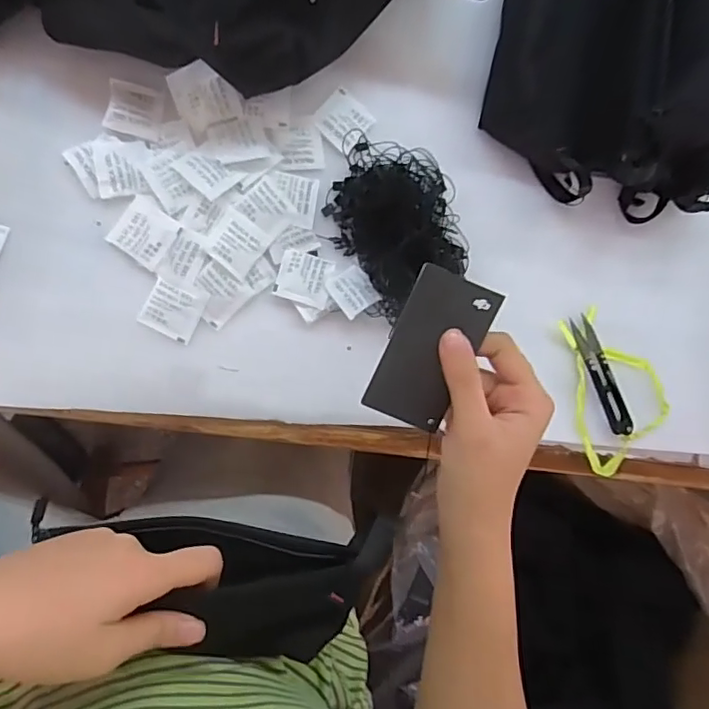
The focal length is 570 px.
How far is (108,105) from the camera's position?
0.388m

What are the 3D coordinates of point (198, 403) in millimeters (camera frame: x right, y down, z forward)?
(-115, 36, 399)

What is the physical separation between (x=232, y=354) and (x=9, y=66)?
0.834ft

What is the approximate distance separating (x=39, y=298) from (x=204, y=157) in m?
0.155

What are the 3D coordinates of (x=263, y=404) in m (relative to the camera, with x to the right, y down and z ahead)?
(-0.070, 0.037, 0.416)

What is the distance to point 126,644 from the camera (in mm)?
255

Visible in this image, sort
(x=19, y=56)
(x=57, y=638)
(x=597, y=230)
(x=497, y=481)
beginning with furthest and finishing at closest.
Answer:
(x=597, y=230) > (x=19, y=56) > (x=497, y=481) > (x=57, y=638)

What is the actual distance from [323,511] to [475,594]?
18.3cm

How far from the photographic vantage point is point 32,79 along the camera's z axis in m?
0.372

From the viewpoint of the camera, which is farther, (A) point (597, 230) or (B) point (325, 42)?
(A) point (597, 230)

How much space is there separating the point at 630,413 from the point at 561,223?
0.552ft

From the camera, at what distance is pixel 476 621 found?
1.155ft

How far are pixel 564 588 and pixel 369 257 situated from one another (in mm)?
809

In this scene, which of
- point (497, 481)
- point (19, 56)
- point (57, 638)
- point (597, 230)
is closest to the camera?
point (57, 638)

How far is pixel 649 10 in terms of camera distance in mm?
463

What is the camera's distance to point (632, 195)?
0.517m

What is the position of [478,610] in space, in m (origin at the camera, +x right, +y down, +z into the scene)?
(0.071, 0.153, 0.350)

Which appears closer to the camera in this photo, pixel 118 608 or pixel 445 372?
pixel 118 608

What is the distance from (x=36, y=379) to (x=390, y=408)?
0.236 m

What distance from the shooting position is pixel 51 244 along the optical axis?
14.44 inches

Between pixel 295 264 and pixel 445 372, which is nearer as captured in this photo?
pixel 445 372

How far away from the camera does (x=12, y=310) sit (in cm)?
35.3

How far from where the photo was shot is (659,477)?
529 millimetres
